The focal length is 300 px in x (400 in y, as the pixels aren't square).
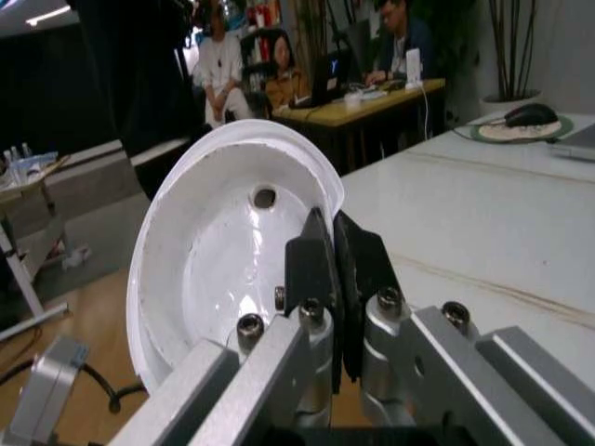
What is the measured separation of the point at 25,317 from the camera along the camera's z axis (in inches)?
84.04

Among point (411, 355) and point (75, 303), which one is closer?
point (411, 355)

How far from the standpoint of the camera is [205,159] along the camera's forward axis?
164mm

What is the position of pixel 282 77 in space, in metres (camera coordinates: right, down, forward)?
(-0.115, -0.980, 2.742)

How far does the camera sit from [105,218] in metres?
3.63

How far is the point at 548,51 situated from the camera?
212.9 cm

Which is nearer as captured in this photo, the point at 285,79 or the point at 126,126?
the point at 126,126

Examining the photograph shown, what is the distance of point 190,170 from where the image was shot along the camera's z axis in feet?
0.53

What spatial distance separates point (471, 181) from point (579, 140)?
0.700 feet

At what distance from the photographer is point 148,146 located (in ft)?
3.51

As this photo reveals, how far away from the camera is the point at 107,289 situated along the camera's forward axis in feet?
7.51

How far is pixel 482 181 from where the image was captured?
0.59 meters

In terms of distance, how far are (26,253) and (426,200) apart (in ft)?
9.91

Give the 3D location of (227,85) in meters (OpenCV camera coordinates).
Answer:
(-0.652, -0.981, 2.911)

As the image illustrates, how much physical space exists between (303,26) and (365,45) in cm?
81.1

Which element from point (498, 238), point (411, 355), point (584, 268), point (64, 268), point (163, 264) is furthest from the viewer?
point (64, 268)

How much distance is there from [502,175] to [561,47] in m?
2.20

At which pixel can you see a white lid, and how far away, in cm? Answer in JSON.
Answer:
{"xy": [223, 268], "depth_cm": 16.7}
